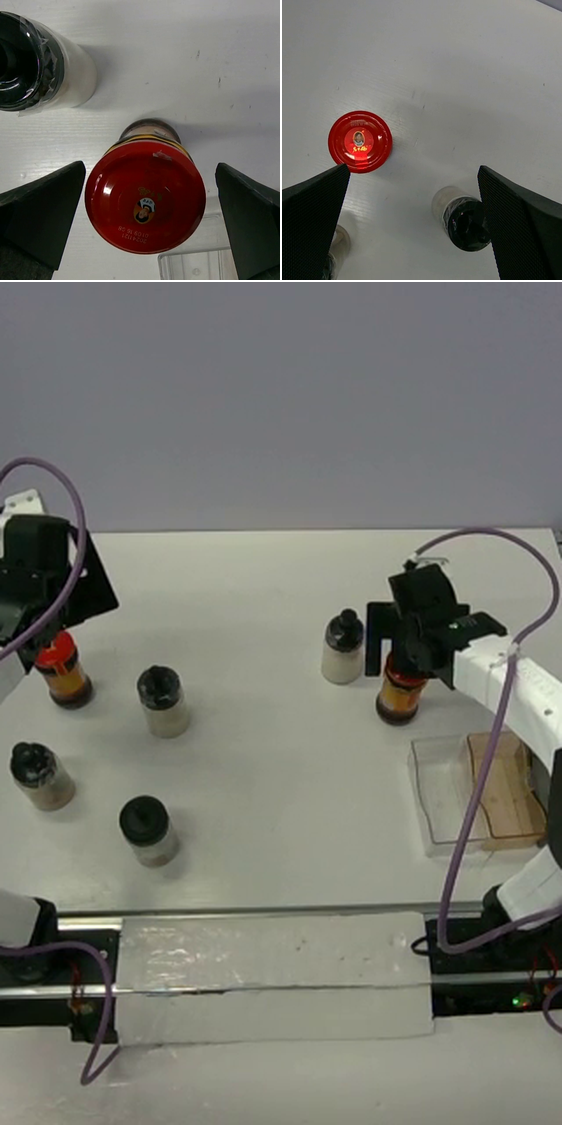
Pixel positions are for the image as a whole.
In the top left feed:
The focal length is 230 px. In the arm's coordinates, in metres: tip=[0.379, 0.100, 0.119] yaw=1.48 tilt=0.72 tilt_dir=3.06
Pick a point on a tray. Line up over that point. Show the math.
Tray: pixel (199, 265)
Going straight down, the gripper lands at: (149, 167)
Offset right in the picture ≈ 0.055 m
Offset up in the picture ≈ -0.159 m
Picture right, in the arm's axes = (cos(yaw), sin(yaw)) = (cos(1.48), sin(1.48)) = (0.091, 0.996)
Picture up, in the arm's axes = (-sin(yaw), cos(yaw)) = (-0.996, 0.091)
Move = offset right × picture right + offset up × picture up = 0.055 × (0.091, 0.996) + (-0.159) × (-0.996, 0.091) = (0.163, 0.040) m
New position = tip + move = (0.379, 0.100) + (0.163, 0.040) = (0.542, 0.140) m
Length of the move = √(0.163² + 0.040²) = 0.168 m
Lined up to begin with (within 0.02 m)? 0.168 ≥ 0.02, so no
